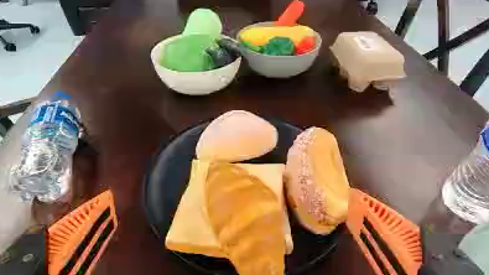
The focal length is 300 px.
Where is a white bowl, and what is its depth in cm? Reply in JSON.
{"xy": [187, 83], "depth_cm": 49.5}
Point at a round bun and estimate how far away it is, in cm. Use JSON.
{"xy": [316, 182], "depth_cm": 30.8}
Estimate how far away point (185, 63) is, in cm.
48.6
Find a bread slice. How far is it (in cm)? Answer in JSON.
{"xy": [190, 235], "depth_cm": 28.2}
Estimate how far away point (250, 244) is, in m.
0.24
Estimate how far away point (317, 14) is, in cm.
85.4
